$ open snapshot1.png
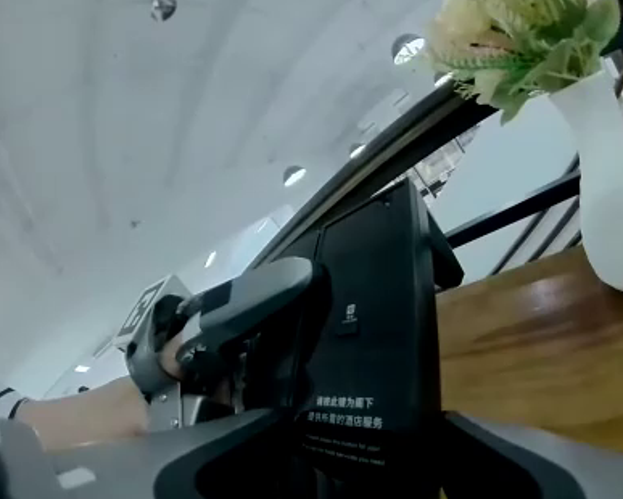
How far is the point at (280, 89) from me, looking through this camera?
444 cm

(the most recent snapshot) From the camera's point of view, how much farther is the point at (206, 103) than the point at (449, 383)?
376 cm

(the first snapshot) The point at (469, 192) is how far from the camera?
170 cm

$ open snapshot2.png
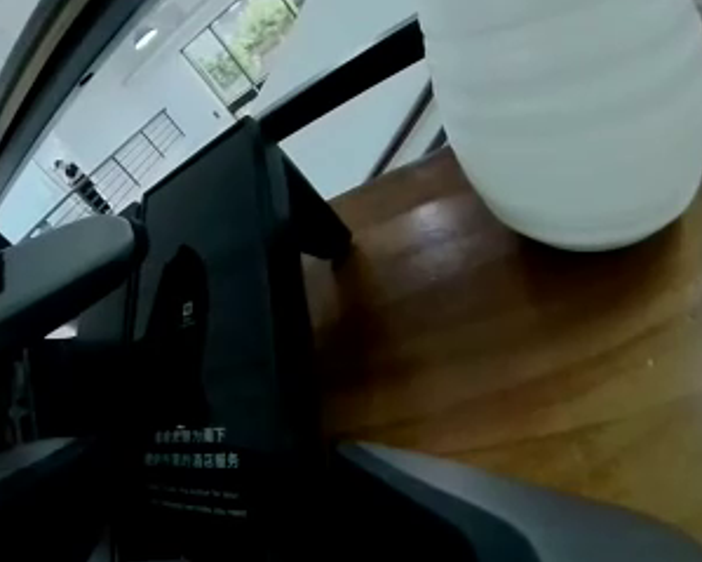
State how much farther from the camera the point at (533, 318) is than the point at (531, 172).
3 cm

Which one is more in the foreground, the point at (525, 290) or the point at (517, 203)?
the point at (517, 203)

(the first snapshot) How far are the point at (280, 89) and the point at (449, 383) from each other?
533 cm

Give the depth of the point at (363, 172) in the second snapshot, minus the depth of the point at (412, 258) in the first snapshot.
175 cm

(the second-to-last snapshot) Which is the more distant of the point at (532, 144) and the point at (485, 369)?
the point at (532, 144)

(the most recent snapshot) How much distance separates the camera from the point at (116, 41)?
29 cm

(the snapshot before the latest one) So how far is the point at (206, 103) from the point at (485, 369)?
507 cm

